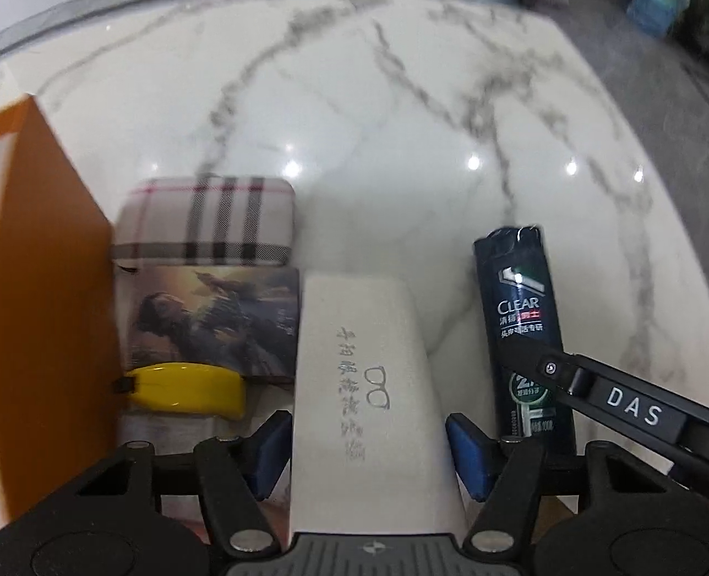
How far back from the lens is the orange box seen at (42, 297)? Report lengths in centimetres. Digits only.
12.3
How far back from the lens is the picture card box seen at (212, 319)? Report lengths in centimetres. Digits only.
18.9
How far back from the lens is the plaid case seen at (207, 220)? Report lengths in centimetres. Digits only.
21.1
How far back from the lens is the surface at (87, 329)? Report lengths in centimetres. Digits only.
16.2
How far back from the lens is the surface at (667, 575)? Report lengths in centimetres. Digits only.
3.6
How far back from the lens is the surface at (536, 190)? Report lengths in centimetres. Digits only.
27.9
